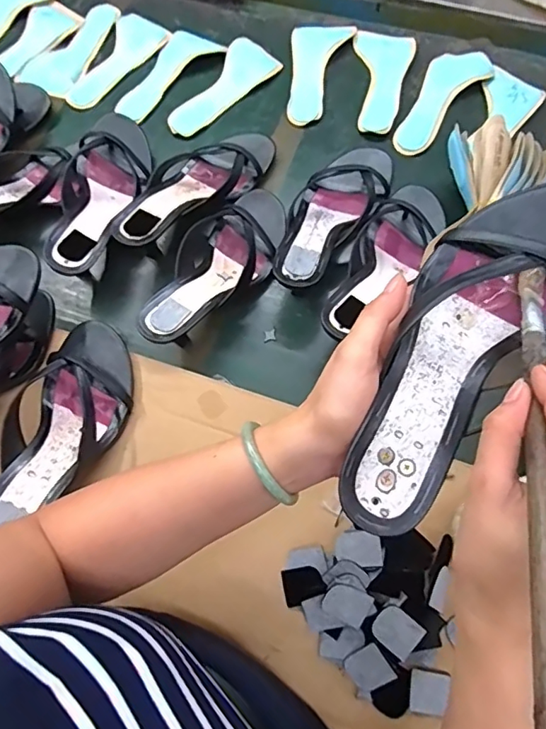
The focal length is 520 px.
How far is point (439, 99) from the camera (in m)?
0.683
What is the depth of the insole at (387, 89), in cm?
70.5
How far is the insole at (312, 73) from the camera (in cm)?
72.0
